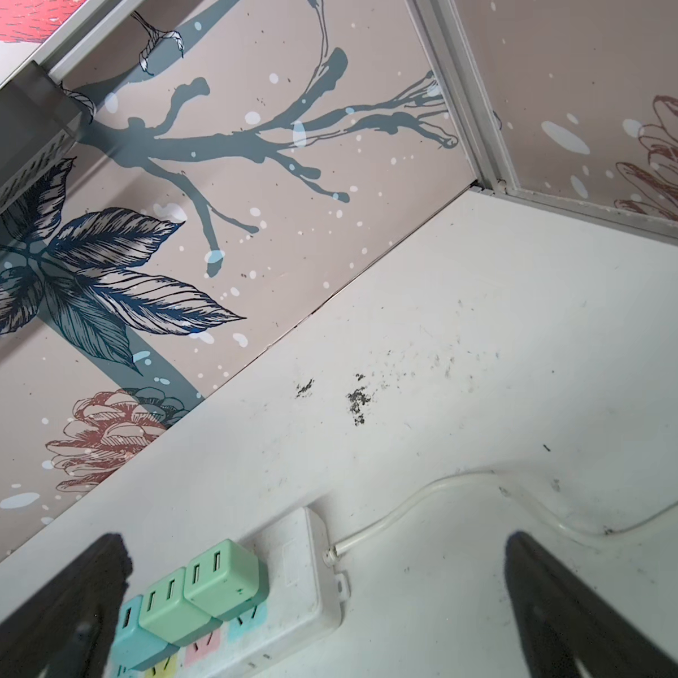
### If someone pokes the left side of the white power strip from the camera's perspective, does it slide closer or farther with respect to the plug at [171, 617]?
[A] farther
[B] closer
[A] farther

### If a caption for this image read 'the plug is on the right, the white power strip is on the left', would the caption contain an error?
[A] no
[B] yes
[B] yes

